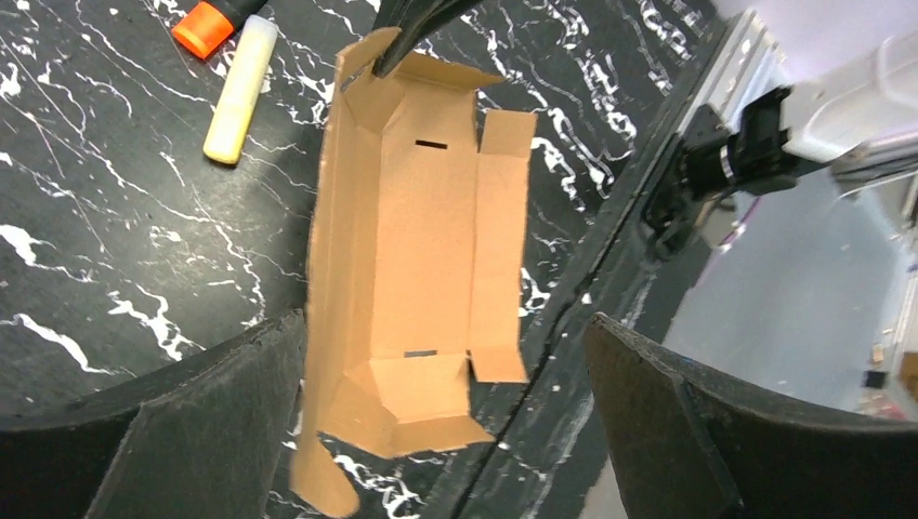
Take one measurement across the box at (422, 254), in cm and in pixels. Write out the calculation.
Physical size ≈ 30.5 cm
Opposite edges: (406, 454), (438, 60)
Apparent size = √((438 - 406)² + (454 - 60)²) = 395 px
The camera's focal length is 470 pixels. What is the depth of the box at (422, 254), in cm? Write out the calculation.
Distance = focal length × physical size / apparent size = 470 × 30.5 / 395 = 36.3 cm
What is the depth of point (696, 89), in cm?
60.1
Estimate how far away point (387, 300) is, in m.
0.385
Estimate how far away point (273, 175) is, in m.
0.361
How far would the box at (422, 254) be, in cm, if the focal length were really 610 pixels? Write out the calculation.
Distance = focal length × physical size / apparent size = 610 × 30.5 / 395 = 47.1 cm
